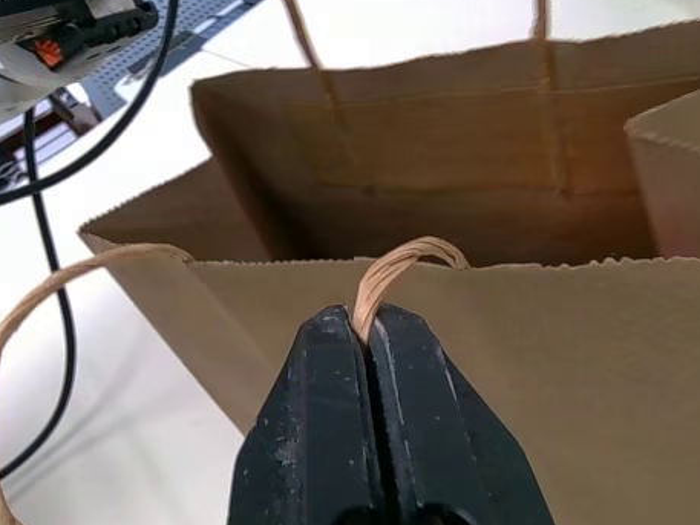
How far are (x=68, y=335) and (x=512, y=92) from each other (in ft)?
0.967

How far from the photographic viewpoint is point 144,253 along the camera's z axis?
16.2 cm

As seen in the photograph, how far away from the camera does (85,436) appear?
33.2 centimetres

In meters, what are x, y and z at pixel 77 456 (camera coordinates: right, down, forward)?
(-0.152, 0.109, 0.324)

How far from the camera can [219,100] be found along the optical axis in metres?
0.222

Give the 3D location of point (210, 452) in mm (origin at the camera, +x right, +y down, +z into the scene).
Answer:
(-70, 95, 298)

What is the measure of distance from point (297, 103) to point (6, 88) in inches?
4.43

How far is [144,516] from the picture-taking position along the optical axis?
287 mm

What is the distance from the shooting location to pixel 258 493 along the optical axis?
6.0cm

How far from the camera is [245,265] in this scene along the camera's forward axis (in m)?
0.139

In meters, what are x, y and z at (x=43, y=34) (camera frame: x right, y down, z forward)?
(-0.105, -0.078, 0.197)

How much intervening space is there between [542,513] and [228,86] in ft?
0.623

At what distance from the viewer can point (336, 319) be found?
8.7 cm

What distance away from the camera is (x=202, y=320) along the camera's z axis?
0.187 metres

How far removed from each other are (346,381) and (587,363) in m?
0.074

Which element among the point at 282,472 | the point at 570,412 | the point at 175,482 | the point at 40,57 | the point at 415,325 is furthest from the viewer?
the point at 175,482

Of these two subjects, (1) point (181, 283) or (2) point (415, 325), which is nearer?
(2) point (415, 325)

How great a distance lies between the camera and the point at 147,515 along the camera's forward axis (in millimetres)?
287

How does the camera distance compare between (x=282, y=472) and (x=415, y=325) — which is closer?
(x=282, y=472)

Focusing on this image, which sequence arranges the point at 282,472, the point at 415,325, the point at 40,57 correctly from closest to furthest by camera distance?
1. the point at 282,472
2. the point at 415,325
3. the point at 40,57

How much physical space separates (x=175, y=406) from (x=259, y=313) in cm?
19.2

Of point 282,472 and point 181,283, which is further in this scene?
point 181,283
